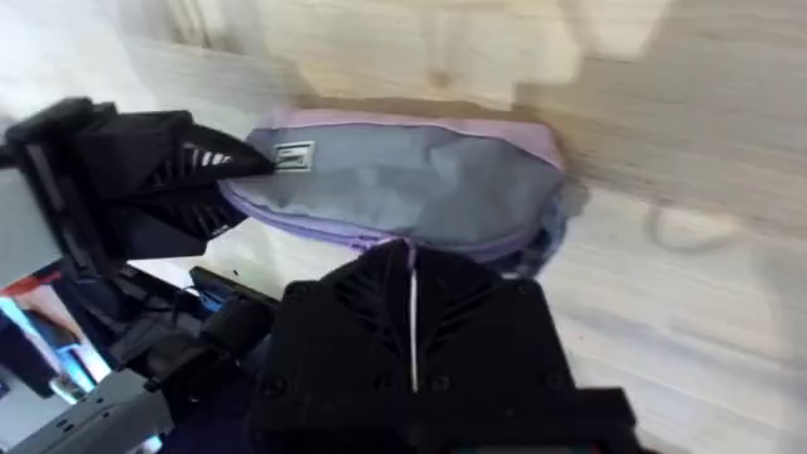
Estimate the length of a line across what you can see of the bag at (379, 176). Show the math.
Actual size ≈ 17.7 cm
Edges: (272, 160), (557, 203)
Apparent size = sqrt((557 - 272)^2 + (203 - 160)^2) = 288 px
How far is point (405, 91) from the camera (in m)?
0.30
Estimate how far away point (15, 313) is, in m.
1.73
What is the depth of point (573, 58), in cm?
23.6
